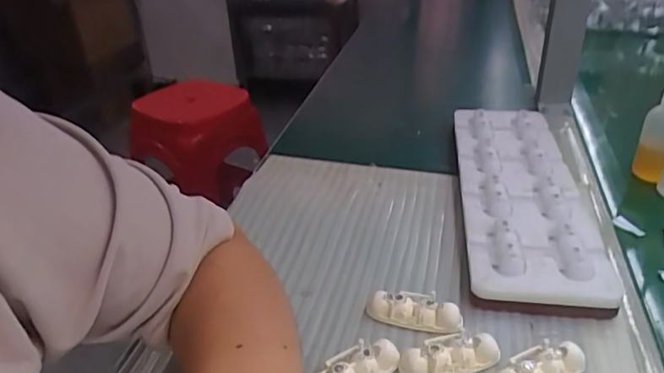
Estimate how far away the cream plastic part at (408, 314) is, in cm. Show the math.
Edges: (366, 311), (460, 312)
Actual span: about 6.5 cm
Span in pixels = sqrt((460 - 366)^2 + (312 - 311)^2) = 94 px
Focal length: about 540 px
Depth = focal length * actual span / span in pixels = 540 * 6.5 / 94 = 37.3 cm
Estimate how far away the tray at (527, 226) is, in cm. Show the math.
Edges: (537, 111), (537, 313)
Actual span: about 18.5 cm
Span in pixels = 313 - 111 = 202 px
Depth = focal length * actual span / span in pixels = 540 * 18.5 / 202 = 49.5 cm
